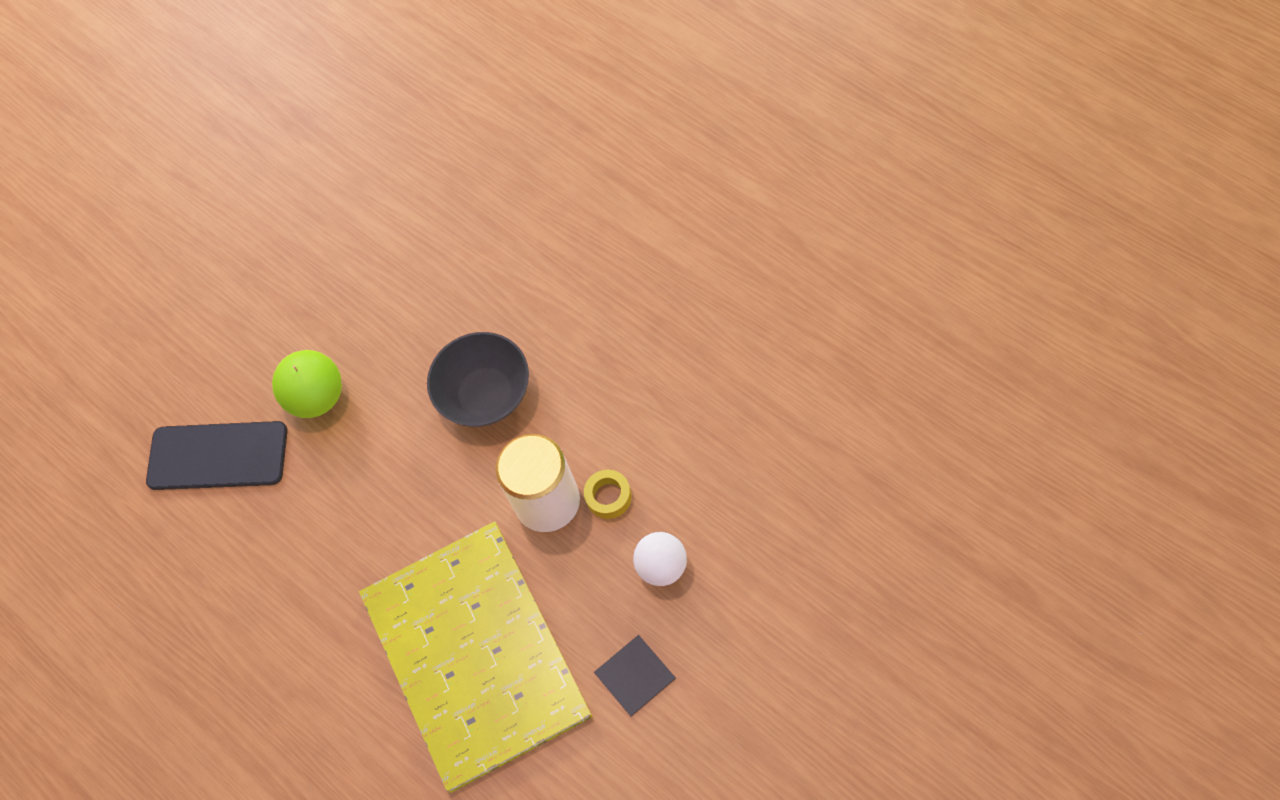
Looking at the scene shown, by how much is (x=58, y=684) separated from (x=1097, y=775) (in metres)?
1.10

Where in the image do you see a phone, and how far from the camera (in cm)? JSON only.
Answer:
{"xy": [217, 455], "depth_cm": 172.7}

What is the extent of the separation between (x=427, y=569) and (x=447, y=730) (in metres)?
0.18

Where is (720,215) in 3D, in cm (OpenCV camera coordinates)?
(9.6, -22.1, 179.2)

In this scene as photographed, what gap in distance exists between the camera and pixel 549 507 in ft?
5.20

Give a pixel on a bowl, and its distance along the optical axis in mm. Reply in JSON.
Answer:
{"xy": [478, 379], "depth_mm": 1734}

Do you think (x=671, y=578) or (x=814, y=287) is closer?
(x=671, y=578)

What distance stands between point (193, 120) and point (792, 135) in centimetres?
77.5

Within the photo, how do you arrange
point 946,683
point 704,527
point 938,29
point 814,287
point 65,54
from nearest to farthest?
1. point 946,683
2. point 704,527
3. point 814,287
4. point 938,29
5. point 65,54

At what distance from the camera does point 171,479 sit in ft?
5.65

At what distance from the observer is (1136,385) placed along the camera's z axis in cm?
164.1

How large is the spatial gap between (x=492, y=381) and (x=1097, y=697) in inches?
29.20

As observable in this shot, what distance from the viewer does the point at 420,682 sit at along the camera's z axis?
62.24 inches

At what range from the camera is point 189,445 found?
5.699 feet

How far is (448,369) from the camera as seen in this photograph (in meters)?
1.73

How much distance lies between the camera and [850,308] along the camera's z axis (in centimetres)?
172.0

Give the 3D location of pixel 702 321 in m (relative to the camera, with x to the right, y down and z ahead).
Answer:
(0.072, -0.091, 1.736)

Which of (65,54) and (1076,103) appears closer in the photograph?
(1076,103)

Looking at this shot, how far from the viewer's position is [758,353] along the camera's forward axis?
1710mm
